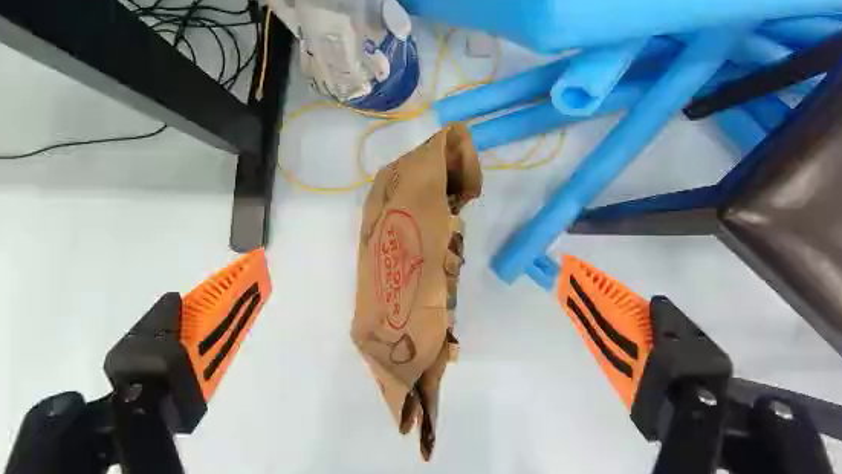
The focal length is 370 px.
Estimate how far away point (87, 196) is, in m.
0.775
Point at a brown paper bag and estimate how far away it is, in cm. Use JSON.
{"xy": [410, 246], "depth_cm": 54.2}
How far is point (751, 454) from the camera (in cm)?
9.9
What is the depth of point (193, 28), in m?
0.834
